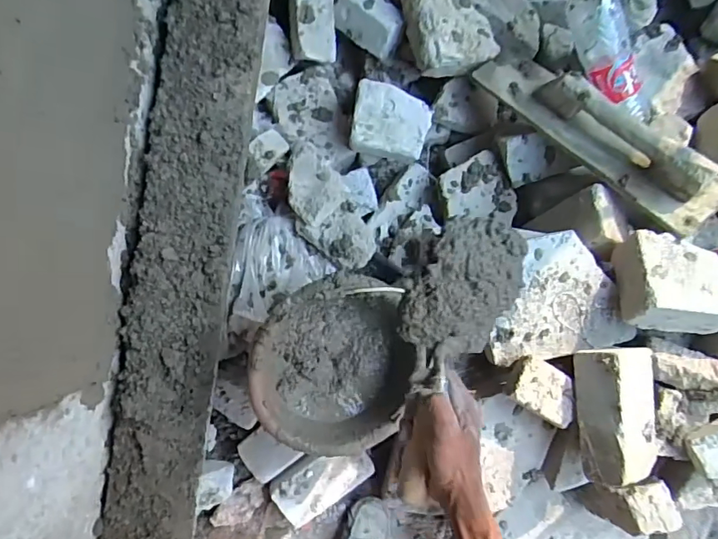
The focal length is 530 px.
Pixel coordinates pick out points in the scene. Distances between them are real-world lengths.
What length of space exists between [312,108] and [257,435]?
2.107 feet

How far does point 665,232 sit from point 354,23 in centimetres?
67.9

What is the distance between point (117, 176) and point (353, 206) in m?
0.404

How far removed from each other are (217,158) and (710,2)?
106.3 centimetres

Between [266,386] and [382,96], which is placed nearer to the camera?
[266,386]

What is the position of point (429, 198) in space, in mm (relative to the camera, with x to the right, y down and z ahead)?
(139, -135, 1048)

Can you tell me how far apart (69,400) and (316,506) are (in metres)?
0.477

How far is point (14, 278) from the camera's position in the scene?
0.635m

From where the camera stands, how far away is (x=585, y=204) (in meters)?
0.867

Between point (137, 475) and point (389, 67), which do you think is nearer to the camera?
point (137, 475)

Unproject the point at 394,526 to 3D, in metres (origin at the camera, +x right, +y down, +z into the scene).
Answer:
(0.076, 0.538, 1.060)

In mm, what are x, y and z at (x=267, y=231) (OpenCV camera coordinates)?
(-170, -68, 1007)

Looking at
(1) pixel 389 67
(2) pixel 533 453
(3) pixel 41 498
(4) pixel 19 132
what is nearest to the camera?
(4) pixel 19 132

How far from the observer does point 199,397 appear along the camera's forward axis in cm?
94.1

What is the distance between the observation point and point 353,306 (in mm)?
922

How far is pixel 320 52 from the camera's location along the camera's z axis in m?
1.053

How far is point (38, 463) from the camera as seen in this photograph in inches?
28.74

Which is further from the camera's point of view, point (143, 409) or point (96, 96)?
point (143, 409)

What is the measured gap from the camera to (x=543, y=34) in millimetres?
1133

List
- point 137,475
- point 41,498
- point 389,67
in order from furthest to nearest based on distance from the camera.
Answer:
point 389,67, point 137,475, point 41,498

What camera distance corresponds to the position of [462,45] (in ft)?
3.284

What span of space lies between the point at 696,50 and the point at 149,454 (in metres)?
1.396

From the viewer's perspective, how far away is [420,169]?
3.482ft
